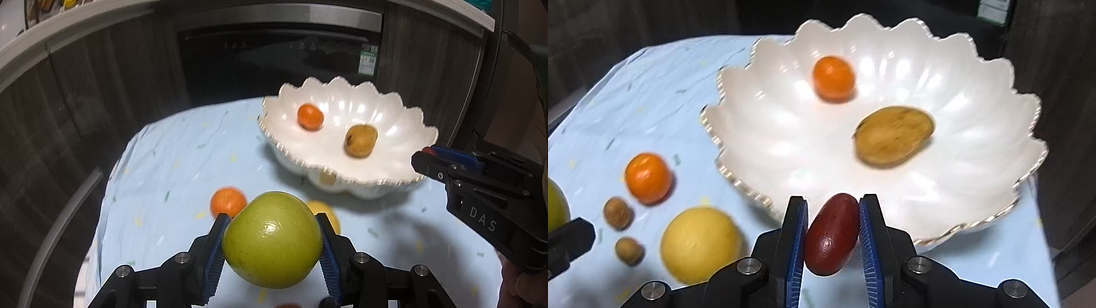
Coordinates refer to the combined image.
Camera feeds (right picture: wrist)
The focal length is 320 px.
How far away from the viewer does the small dark red fruit near (x=831, y=239) sit? Report lengths in inches.
Answer: 4.0
I'm trying to figure out if the yellow citrus near (x=700, y=245) or the white scalloped bowl near (x=983, y=194) is closer to the camera. Which?
Answer: yellow citrus
How broad is the small dark red fruit near (x=831, y=239)? Report lengths in inches.
Answer: 0.7
